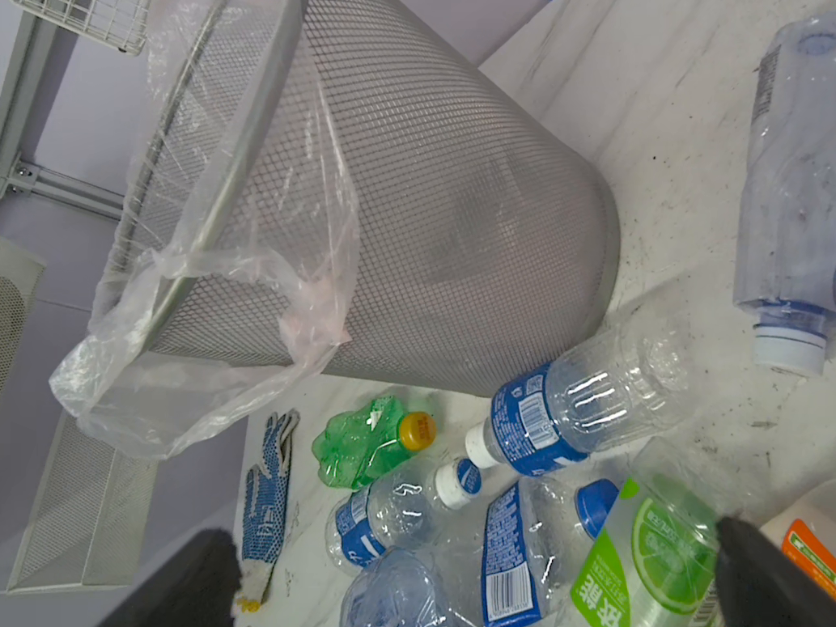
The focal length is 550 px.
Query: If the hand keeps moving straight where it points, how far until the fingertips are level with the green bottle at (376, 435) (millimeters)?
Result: 323 mm
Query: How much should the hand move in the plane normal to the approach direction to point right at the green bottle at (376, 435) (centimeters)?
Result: 8.2 cm to the left; 30.1 cm down
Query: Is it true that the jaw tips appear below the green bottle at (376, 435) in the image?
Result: yes
